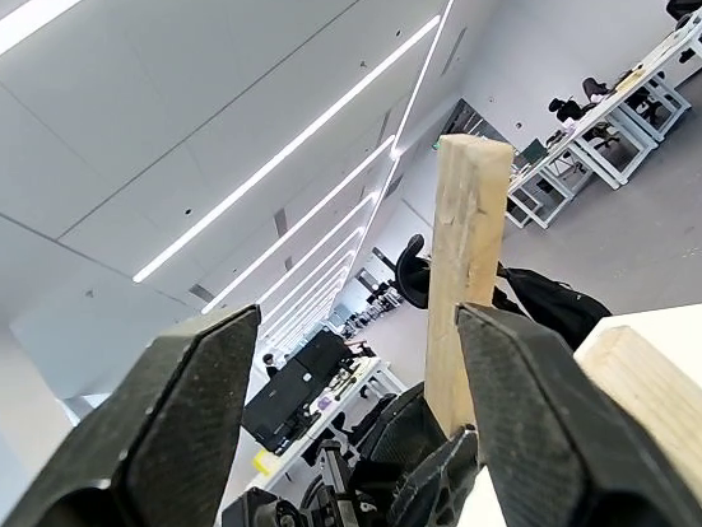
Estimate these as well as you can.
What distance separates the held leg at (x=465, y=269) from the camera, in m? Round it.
Close to 0.12 m.

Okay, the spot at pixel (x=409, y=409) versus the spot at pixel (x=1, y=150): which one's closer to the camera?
the spot at pixel (x=409, y=409)

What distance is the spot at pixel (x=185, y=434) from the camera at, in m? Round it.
The depth is 0.07 m.

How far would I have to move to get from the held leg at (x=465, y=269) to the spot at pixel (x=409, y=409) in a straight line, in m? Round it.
They're about 0.08 m apart.

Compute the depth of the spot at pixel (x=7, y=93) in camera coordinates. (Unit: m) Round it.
1.78 m, roughly.

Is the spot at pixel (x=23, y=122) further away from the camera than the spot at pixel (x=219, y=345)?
Yes.

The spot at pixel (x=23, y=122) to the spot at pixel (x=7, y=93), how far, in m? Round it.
Just about 0.16 m.

